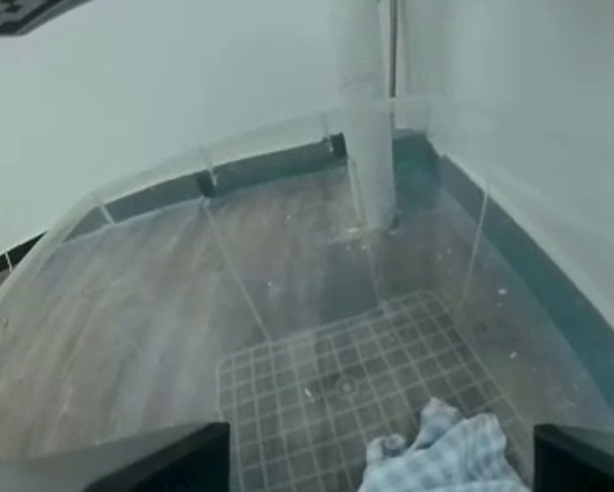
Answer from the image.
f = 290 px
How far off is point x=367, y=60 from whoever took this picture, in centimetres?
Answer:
42.4 cm
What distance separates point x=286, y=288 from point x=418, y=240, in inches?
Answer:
10.2 in
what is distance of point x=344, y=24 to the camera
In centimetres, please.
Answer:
39.7 cm
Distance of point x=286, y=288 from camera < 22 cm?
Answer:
no
